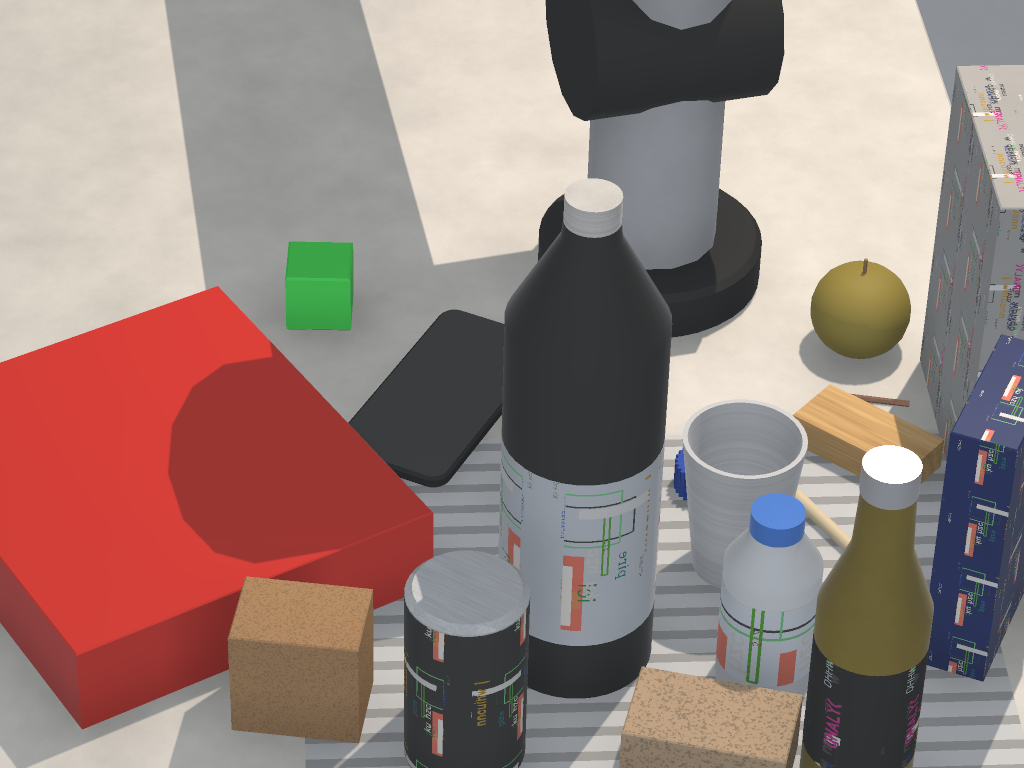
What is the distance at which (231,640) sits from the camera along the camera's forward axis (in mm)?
1774

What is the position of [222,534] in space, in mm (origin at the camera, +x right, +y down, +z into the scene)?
(-162, 84, 1859)

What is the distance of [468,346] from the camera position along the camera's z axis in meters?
2.078

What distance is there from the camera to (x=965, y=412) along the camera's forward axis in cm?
177.9

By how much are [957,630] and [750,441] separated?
0.167 metres

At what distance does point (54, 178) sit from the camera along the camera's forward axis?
2227 millimetres

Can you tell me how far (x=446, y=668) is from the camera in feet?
5.657

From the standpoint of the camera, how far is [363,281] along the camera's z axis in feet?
7.034

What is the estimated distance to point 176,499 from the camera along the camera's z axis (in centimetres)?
188.2

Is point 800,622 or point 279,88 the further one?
point 279,88

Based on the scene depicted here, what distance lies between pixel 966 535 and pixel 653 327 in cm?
22.6

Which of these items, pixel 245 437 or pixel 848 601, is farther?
pixel 245 437

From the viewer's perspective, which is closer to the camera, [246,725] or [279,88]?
[246,725]

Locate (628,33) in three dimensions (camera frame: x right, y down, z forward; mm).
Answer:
(69, -209, 1974)

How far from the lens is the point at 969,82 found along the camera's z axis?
193.9cm

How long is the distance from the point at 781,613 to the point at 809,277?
0.411 metres

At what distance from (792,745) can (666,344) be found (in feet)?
0.758
